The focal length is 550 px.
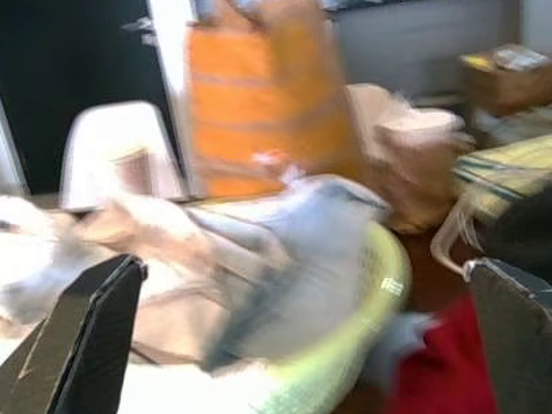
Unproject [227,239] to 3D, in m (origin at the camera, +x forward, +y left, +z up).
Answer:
(0.533, 0.046, -0.031)

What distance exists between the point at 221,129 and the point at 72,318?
461mm

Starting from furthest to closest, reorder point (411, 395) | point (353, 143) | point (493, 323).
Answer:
point (353, 143) > point (411, 395) > point (493, 323)

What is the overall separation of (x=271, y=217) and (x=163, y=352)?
0.19 meters

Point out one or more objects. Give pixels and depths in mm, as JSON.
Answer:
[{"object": "pale green basket", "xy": [338, 350], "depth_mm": 328}]

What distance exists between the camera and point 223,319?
45.3 centimetres

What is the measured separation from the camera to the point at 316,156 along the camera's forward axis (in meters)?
0.54

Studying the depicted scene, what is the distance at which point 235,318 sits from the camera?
48.1cm

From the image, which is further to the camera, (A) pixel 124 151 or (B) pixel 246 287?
(A) pixel 124 151

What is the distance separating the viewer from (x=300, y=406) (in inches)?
12.68

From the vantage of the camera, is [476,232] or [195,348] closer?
[195,348]

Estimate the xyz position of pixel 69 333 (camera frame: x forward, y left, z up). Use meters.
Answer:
(0.081, 0.030, -0.018)

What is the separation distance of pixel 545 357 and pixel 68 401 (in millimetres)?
67

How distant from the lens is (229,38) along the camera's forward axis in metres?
0.50

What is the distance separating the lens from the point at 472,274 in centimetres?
11.2

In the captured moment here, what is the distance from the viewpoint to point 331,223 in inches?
19.51

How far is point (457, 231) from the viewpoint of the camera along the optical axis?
0.64 m

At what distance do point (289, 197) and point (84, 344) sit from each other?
1.477ft
